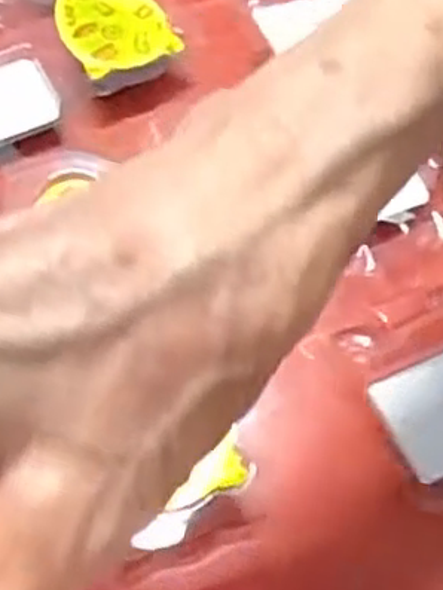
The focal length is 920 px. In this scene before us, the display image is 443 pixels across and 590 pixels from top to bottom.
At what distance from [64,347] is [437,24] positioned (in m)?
0.084

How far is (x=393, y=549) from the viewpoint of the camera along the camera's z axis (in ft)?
0.845

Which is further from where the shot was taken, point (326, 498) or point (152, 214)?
point (326, 498)

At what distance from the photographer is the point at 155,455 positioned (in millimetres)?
139

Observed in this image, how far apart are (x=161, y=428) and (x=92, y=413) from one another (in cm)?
1.0

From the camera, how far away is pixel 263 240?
5.51 inches

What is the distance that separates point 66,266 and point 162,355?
0.020 metres

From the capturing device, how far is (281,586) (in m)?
0.253

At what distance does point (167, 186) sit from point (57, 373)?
0.111ft

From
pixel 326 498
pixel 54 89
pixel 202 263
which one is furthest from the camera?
pixel 54 89

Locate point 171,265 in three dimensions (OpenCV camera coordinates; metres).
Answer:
(-0.007, -0.004, 0.136)

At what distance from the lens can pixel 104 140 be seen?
336 millimetres

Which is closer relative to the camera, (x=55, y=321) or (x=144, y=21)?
(x=55, y=321)

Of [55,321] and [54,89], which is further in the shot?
[54,89]

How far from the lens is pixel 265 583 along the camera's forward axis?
25.3cm

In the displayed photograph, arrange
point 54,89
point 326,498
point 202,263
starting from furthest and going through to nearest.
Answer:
1. point 54,89
2. point 326,498
3. point 202,263

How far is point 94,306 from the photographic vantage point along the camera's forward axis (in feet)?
0.447

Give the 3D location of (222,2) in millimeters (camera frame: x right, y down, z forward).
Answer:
(0, -119, 366)

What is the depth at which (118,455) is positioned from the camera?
138 millimetres

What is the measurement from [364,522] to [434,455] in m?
0.027

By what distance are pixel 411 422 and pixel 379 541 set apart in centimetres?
3.3

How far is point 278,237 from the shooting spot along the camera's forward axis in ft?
0.463

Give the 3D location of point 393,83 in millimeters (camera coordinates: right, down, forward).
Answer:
(29, -35, 152)
